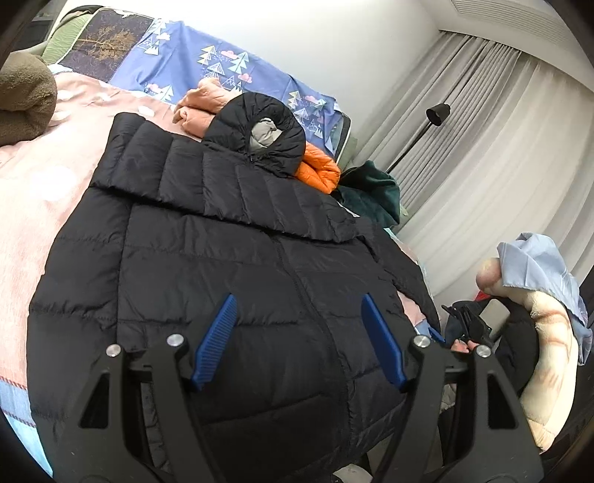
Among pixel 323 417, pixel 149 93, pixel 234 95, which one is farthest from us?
pixel 149 93

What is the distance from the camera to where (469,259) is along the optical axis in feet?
3.10

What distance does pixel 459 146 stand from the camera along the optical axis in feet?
3.50

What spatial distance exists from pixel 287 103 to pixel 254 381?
54.54 inches

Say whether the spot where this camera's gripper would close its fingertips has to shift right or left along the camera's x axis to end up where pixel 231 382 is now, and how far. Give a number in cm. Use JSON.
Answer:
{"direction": "left", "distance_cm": 4.2}

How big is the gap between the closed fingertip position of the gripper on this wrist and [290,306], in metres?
0.08

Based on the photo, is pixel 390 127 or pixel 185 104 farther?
pixel 390 127

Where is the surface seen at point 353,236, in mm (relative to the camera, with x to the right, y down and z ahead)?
(104, -1, 419)

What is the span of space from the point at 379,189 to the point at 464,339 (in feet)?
1.70

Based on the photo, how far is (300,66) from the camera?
120.0cm

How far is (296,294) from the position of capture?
22.2 centimetres

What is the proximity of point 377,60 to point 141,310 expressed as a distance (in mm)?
2018

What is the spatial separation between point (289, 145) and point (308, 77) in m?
1.18

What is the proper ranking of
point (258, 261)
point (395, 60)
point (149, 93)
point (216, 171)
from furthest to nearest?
point (395, 60) > point (149, 93) > point (216, 171) > point (258, 261)

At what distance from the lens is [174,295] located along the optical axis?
14.0 centimetres

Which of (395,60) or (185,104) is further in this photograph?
(395,60)

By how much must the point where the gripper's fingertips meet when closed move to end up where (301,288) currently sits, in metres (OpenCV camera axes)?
(0.004, 0.019, 0.106)

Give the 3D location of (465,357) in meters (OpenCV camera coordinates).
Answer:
(0.064, 0.046, 0.060)

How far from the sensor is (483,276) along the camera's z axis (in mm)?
542

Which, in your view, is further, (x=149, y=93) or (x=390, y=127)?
(x=390, y=127)

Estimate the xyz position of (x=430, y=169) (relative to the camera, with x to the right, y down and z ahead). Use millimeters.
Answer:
(846, -431, 1228)

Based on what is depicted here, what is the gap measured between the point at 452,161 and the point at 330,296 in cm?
136.1

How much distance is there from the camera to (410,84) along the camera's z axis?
138.5 cm

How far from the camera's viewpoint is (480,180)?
952 mm

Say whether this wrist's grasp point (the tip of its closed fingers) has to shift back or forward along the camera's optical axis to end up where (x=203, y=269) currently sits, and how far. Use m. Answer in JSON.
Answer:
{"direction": "forward", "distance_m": 0.044}

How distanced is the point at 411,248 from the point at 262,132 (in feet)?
3.76

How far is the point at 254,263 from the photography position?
219 millimetres
